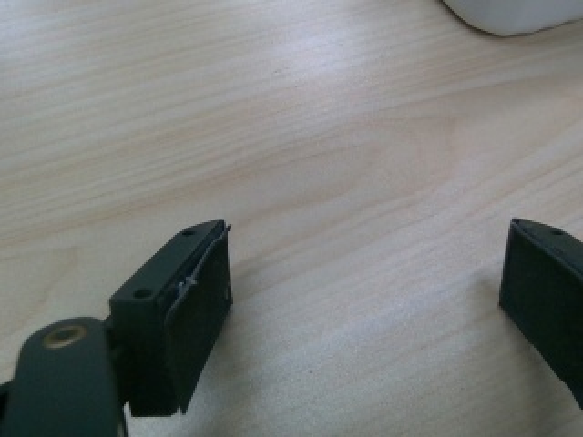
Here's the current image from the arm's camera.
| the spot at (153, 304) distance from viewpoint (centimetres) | 6.5 |
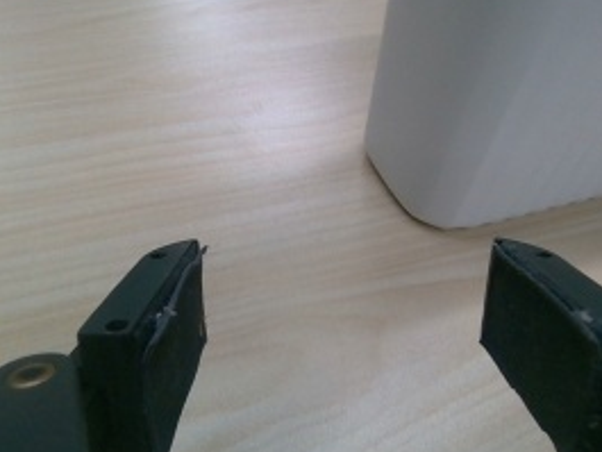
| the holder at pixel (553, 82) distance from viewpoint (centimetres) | 14.6 |
